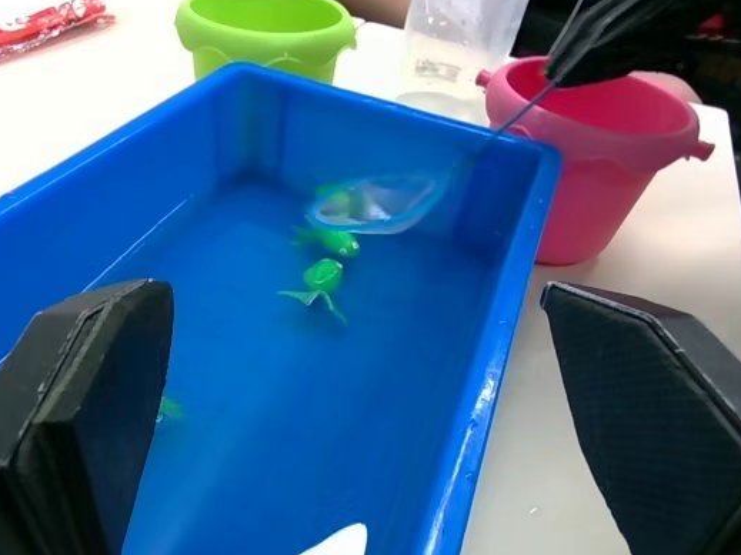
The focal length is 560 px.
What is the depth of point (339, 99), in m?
0.281
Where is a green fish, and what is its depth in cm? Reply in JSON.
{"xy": [174, 411], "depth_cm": 21.5}
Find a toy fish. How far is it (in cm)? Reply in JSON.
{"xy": [341, 244], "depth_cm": 29.4}
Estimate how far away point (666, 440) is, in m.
0.066
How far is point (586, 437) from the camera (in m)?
0.085
